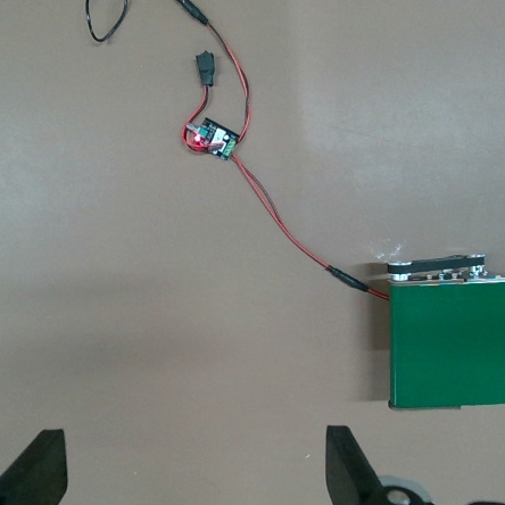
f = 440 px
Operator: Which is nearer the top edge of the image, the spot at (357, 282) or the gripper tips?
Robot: the spot at (357, 282)
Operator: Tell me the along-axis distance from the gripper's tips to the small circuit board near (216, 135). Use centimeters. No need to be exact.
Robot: around 40 cm
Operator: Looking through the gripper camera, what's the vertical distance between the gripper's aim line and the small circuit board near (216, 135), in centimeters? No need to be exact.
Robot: up 20 cm
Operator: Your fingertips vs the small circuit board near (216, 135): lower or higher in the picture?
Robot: lower
